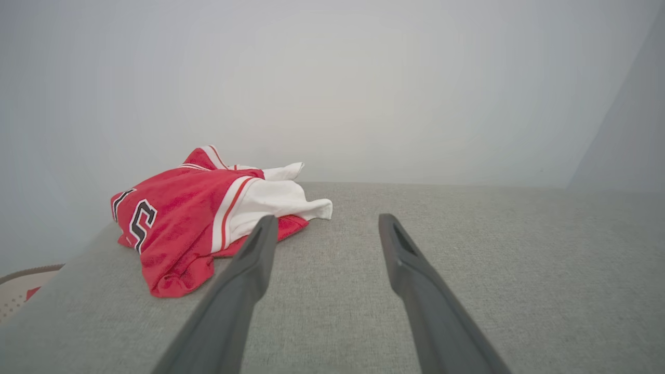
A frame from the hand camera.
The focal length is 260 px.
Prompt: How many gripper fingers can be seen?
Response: Two gripper fingers can be seen.

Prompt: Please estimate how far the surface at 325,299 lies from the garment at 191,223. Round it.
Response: I'd say 15 cm.

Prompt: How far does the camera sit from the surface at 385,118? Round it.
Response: Close to 56 cm.

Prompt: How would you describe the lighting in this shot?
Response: Soft, even and slightly hazy

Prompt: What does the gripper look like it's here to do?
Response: It seems to be about to pick up or fold the crumpled red and white jersey.

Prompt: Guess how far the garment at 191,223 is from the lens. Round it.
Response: I'd estimate 25 cm.

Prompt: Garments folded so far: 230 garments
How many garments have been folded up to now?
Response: So far, 230 garments have been folded.

